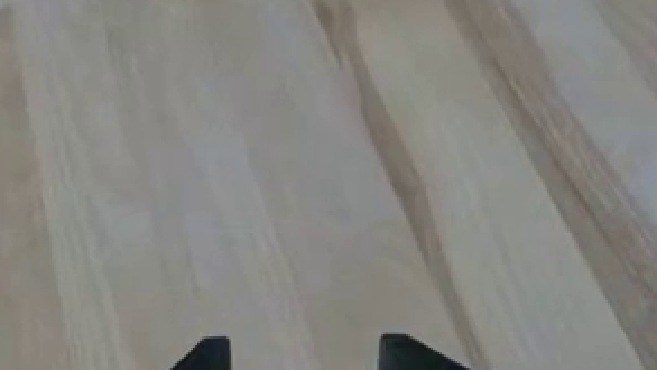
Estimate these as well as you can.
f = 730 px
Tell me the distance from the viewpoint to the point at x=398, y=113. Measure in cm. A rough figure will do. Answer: 29
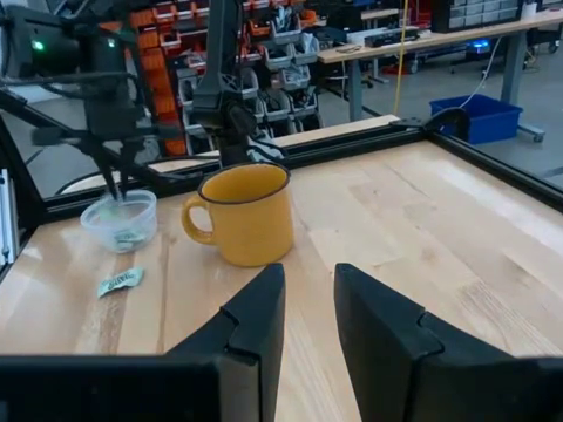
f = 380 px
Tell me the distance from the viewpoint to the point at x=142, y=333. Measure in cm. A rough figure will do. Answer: 38
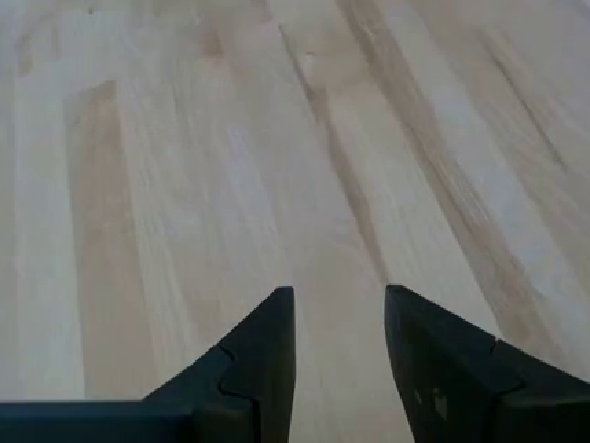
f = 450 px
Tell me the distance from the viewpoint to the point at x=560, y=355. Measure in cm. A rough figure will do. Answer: 21
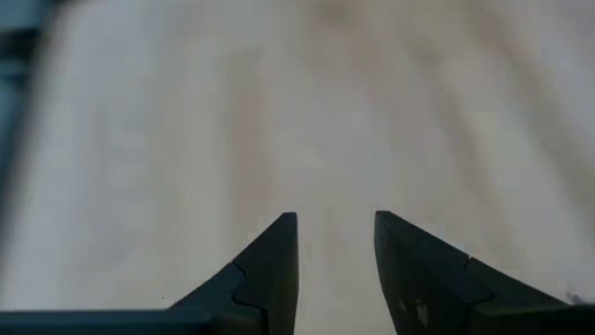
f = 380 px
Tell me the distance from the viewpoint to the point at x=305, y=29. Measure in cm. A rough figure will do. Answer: 35
